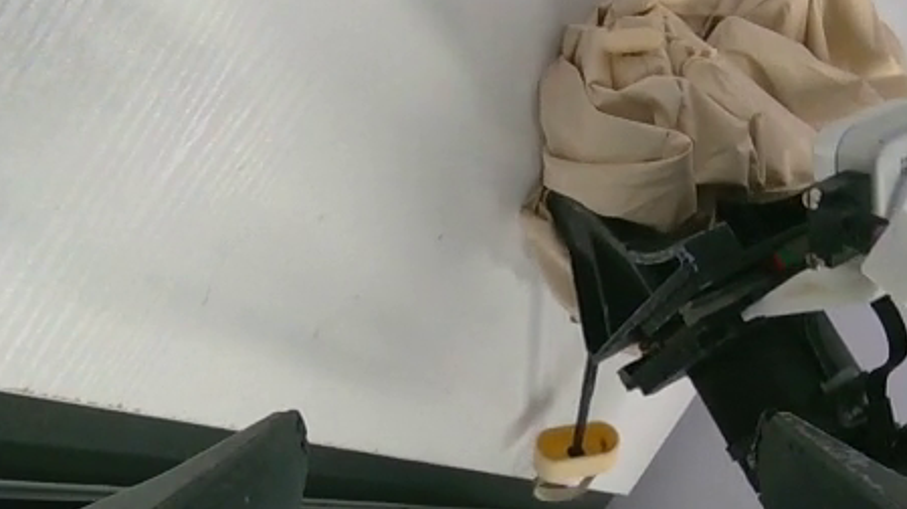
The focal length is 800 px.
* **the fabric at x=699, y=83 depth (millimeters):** 305
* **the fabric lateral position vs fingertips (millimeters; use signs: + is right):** +64
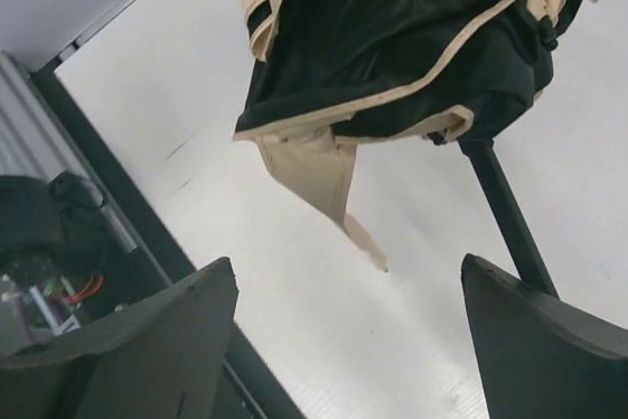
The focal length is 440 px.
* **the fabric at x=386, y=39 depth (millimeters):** 94
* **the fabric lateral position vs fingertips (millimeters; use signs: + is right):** +8
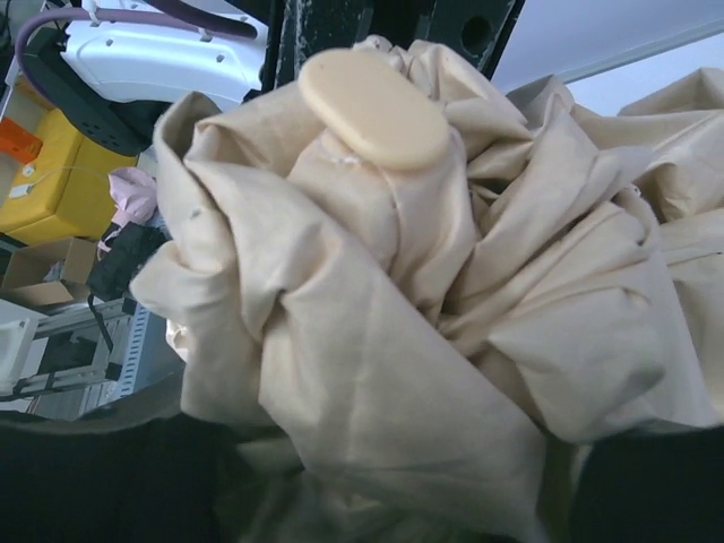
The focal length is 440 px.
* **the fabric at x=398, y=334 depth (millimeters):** 63
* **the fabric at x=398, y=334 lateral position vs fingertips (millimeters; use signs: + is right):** +6
